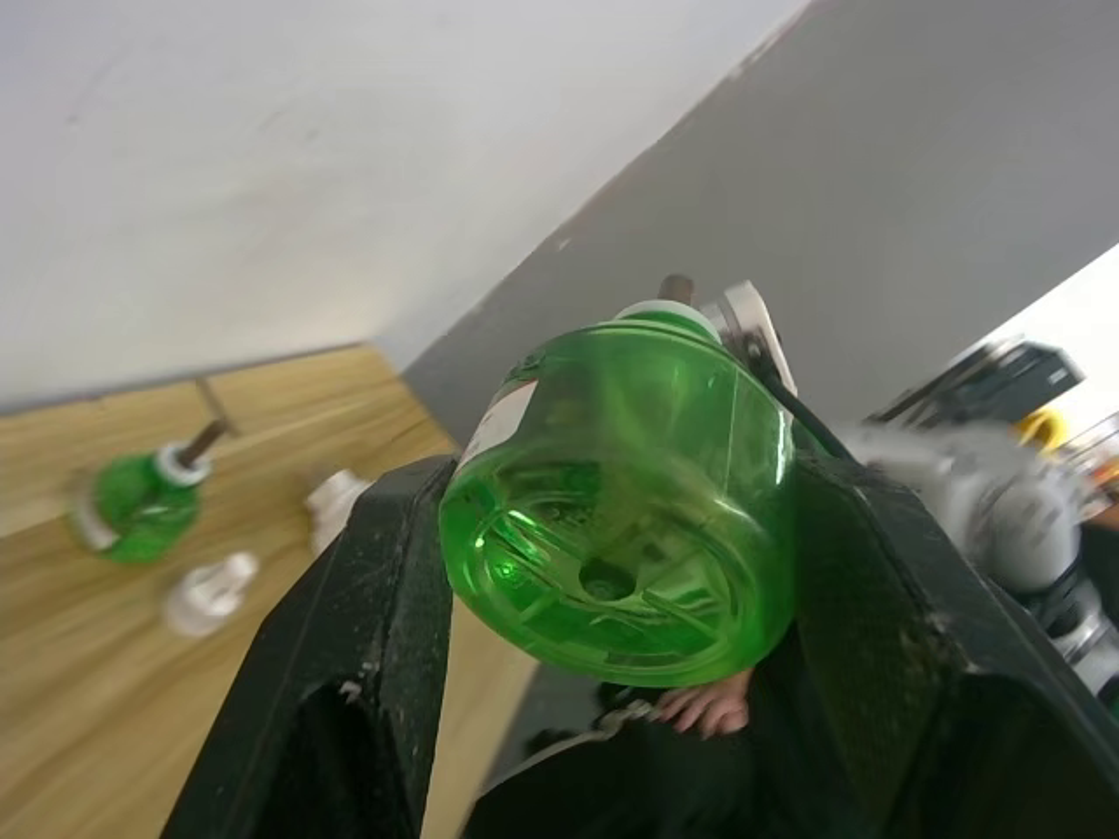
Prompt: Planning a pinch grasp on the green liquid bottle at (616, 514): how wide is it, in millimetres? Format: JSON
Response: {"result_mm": 42}

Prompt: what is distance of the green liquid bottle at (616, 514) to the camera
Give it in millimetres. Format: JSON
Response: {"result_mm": 80}

